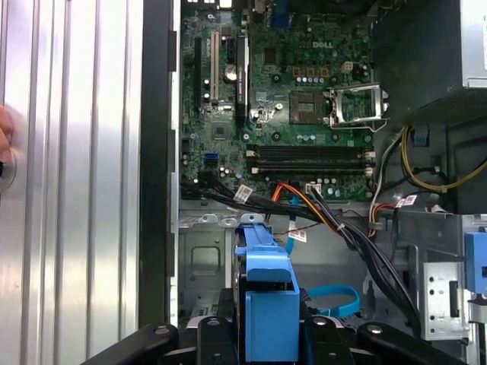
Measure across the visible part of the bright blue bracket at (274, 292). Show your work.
Real size ≈ 2.1 cm
Opposite edges: (246, 295), (298, 290)
Size in pixels = √((298 - 246)² + (295 - 290)²) = 52 px
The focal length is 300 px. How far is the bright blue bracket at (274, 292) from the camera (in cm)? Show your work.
Depth = focal length × real size / size in pixels = 300 × 2.1 / 52 = 12.1 cm
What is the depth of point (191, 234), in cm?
38.4
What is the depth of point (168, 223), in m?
0.218
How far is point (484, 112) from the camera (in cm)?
31.4
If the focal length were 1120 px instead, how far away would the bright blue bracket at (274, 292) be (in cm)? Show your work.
Depth = focal length × real size / size in pixels = 1120 × 2.1 / 52 = 45.2 cm
